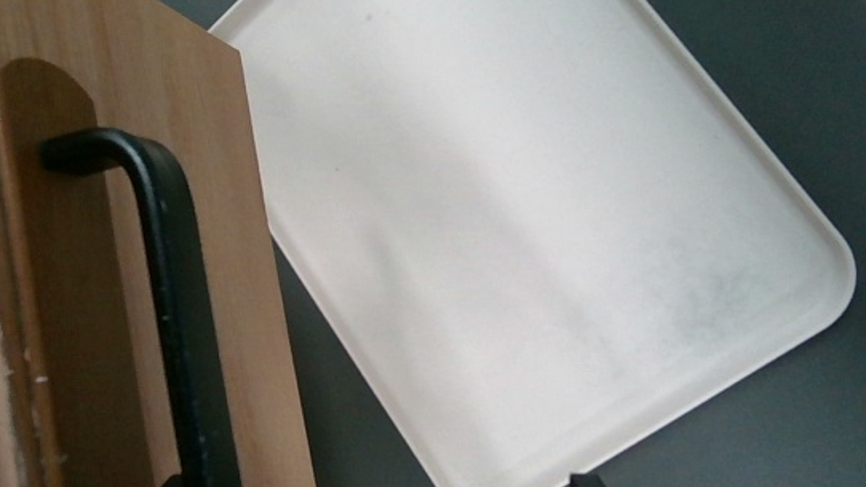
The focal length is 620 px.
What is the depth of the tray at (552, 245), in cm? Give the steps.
True span ≈ 27.2 cm
Edges: (310, 289), (682, 47)
Apparent span = √((682 - 310)² + (289 - 47)²) = 444 px
Distance = focal length · true span / apparent span = 620 · 27.2 / 444 = 38.0 cm
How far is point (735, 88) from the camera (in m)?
0.341
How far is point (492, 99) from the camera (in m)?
0.379
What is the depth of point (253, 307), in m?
0.226
